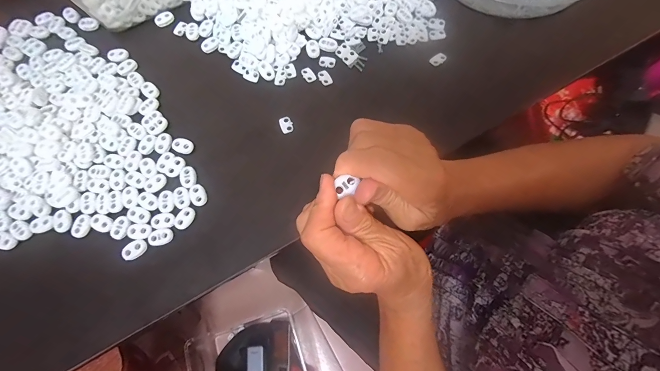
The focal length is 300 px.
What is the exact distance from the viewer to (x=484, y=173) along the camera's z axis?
25.9 centimetres

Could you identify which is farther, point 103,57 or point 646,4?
point 646,4

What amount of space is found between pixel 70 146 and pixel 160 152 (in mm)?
92

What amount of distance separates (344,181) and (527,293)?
191mm

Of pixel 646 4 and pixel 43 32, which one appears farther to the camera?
pixel 646 4

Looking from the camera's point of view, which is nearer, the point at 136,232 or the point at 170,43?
the point at 136,232

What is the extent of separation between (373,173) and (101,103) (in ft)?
1.040

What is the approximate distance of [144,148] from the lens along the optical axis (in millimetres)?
316

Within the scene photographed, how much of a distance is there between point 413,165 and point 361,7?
255mm

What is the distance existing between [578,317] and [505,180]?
0.364 ft

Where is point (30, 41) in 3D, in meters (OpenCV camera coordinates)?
(-0.358, -0.172, 0.359)

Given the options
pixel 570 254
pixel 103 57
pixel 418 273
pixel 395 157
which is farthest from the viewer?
pixel 103 57

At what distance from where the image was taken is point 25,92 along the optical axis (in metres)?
0.331

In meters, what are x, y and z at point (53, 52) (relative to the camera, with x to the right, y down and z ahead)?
(-0.325, -0.157, 0.353)

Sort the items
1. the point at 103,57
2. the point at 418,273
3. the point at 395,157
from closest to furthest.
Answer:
1. the point at 395,157
2. the point at 418,273
3. the point at 103,57

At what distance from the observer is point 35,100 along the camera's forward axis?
1.077 ft

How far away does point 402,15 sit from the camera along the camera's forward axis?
1.172 feet

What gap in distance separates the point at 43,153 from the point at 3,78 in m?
0.120

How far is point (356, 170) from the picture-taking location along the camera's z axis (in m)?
0.202

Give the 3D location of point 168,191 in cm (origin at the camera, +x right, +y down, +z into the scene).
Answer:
(-16.3, 0.6, 30.3)

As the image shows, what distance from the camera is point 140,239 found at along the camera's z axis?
11.36 inches

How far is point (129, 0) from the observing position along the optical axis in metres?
0.346

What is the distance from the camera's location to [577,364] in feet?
0.658
